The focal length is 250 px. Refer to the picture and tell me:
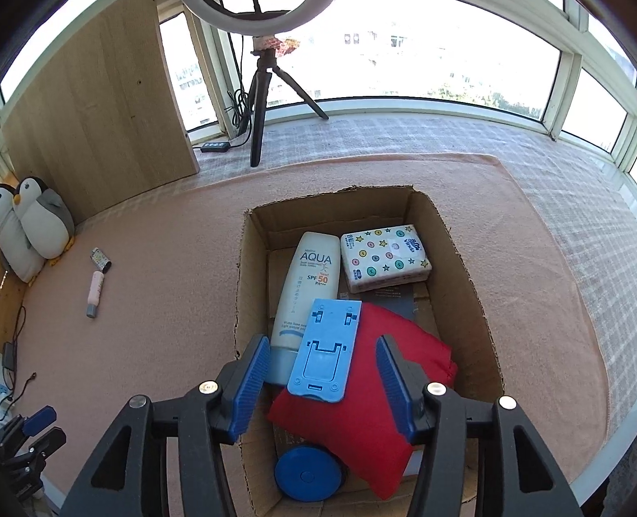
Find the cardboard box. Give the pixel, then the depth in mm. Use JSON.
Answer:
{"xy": [462, 278], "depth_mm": 168}

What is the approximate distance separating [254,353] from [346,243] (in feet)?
0.485

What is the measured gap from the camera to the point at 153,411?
5.9cm

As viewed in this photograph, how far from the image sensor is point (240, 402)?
0.070 metres

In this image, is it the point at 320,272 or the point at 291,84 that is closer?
the point at 320,272

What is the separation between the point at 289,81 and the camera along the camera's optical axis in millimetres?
345

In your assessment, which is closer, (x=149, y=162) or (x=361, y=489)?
(x=361, y=489)

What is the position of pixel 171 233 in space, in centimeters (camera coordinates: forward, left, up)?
(31.1, 20.7, 3.8)

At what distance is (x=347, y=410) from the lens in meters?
0.128

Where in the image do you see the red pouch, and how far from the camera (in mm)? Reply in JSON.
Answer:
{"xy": [362, 419], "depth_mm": 123}

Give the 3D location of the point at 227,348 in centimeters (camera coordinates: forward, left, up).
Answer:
(21.5, 8.6, -8.4)

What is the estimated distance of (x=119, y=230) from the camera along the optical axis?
34.2 cm

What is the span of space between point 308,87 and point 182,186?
1.061 feet

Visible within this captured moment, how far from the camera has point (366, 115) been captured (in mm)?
454

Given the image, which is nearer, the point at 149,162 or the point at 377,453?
the point at 377,453

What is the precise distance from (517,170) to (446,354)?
407mm

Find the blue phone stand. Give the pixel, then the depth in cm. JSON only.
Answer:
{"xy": [325, 351], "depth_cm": 15.7}

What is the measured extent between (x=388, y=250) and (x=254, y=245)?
0.120 m

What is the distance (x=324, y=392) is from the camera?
13.6cm

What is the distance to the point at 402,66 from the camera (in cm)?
40.7
